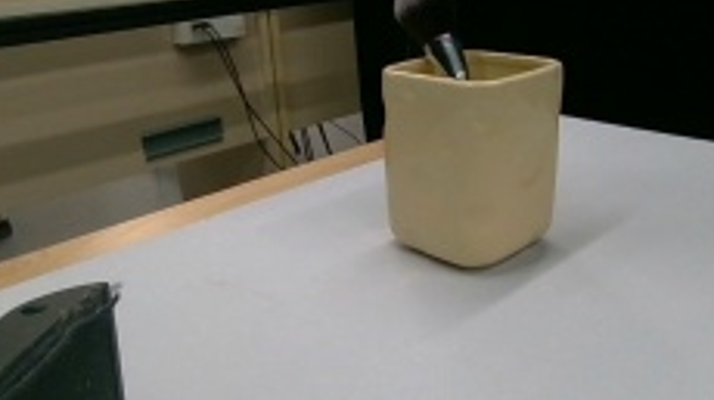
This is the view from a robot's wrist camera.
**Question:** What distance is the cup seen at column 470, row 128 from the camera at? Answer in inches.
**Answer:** About 13.8 inches.

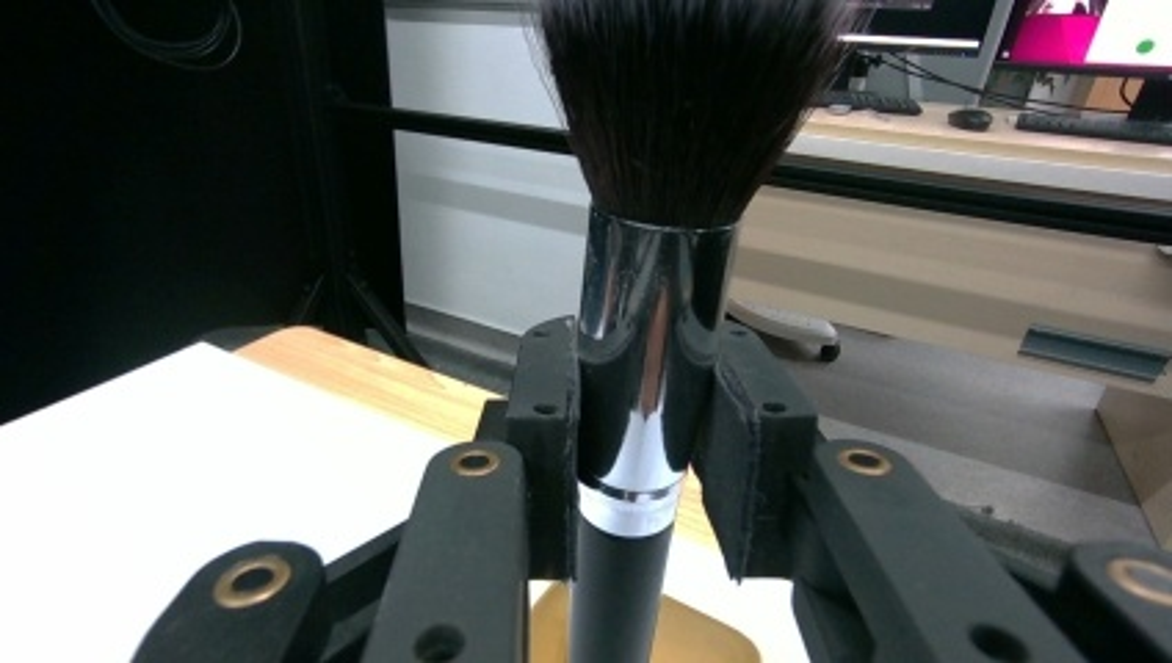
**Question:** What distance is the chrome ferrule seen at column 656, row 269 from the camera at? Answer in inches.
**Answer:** About 3.0 inches.

